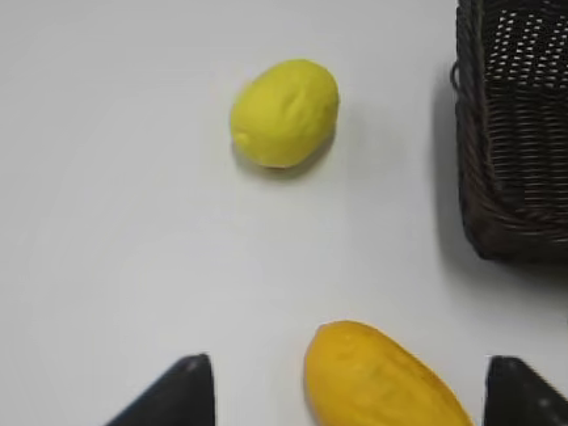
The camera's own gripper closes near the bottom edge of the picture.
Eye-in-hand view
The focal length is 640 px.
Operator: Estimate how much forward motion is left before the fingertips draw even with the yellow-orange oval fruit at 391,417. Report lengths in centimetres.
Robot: 18.2 centimetres
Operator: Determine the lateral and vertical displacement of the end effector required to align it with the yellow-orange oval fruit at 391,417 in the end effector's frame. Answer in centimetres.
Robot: right 2.4 centimetres, then down 13.8 centimetres
